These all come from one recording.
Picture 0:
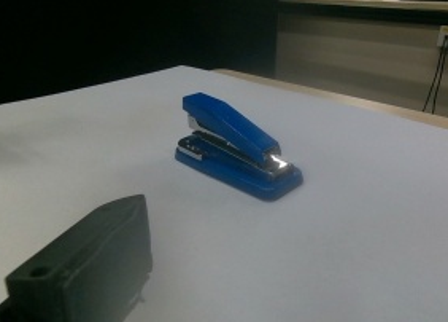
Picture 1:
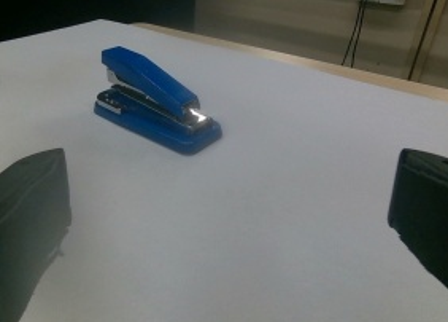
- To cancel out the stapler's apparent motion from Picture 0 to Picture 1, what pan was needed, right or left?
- left
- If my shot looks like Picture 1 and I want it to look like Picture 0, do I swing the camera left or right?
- left
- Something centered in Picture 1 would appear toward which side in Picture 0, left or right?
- right
